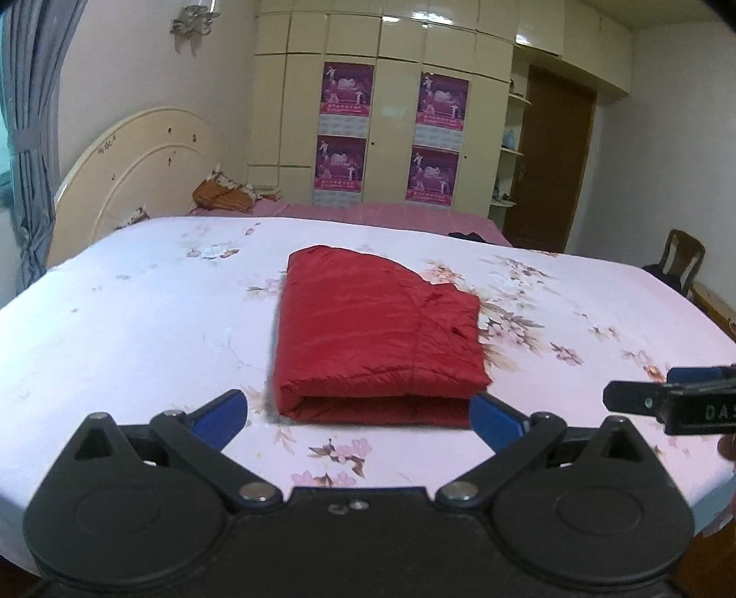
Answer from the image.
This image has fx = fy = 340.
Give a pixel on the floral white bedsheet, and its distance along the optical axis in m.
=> <137, 322>, 0.43 metres
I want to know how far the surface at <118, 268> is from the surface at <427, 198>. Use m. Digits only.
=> 2.56
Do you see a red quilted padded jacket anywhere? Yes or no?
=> yes
